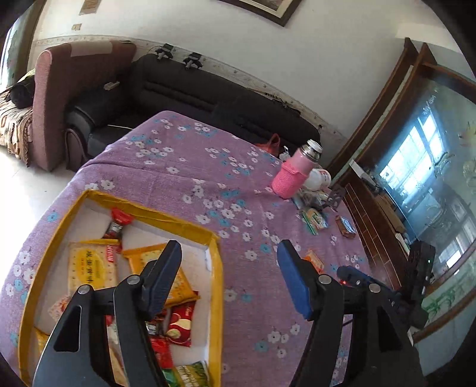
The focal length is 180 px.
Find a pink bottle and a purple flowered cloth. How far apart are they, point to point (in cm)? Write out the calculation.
Pink bottle: at (286, 183), depth ≈ 50.2 cm
Purple flowered cloth: at (177, 165), depth ≈ 41.4 cm
Offset in the image plane ≈ 28.5 cm
Depth offset = 50.2 - 41.4 = 8.8 cm
Distance = √(offset in the image plane² + depth offset²) = √(28.5² + 8.8²) = 29.8 cm
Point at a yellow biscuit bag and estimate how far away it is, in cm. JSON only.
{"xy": [181, 293], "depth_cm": 20.3}
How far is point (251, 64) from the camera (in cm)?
131.0
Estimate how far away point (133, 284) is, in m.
0.069
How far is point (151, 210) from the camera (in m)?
0.253
